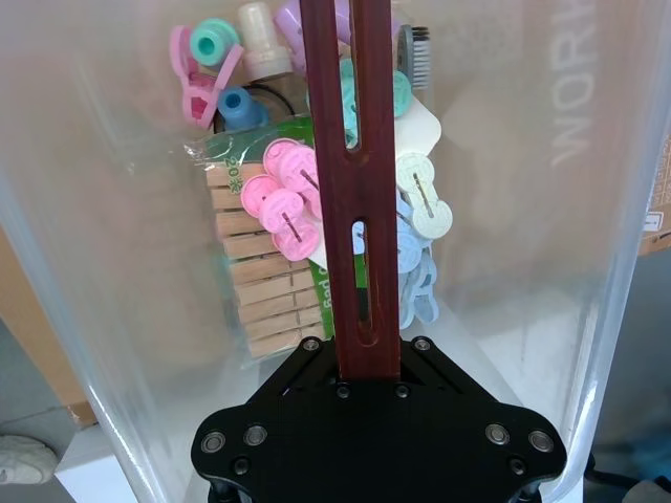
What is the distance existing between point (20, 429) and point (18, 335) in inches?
33.05

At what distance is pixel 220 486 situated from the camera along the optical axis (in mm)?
102

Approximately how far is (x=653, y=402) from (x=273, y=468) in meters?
1.699

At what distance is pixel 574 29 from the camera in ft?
1.041

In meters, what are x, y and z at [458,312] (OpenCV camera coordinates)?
(0.123, 0.060, 0.405)

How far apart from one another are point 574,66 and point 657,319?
3.941 ft

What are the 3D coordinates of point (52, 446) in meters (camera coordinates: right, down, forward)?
(-0.663, 0.462, 0.963)

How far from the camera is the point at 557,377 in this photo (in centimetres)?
43.5

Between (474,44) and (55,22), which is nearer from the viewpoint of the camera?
(55,22)

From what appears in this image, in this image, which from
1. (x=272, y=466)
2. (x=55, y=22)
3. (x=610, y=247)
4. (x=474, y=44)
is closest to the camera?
(x=272, y=466)

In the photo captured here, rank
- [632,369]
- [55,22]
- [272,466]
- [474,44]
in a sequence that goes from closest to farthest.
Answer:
[272,466] < [55,22] < [474,44] < [632,369]

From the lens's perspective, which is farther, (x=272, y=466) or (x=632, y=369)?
(x=632, y=369)

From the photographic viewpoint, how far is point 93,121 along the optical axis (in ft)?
0.888

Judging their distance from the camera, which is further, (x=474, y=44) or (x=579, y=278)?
(x=579, y=278)

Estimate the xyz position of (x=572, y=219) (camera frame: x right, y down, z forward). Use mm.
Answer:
(227, -31, 387)

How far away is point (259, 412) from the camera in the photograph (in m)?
0.117

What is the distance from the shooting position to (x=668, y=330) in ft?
4.003

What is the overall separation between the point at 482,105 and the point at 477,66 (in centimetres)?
3.0

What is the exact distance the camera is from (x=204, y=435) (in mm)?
111

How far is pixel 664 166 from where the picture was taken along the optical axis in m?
0.383

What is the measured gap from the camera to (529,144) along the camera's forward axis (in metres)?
0.347

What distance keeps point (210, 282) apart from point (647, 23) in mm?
407

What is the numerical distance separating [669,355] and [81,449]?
156.1 cm
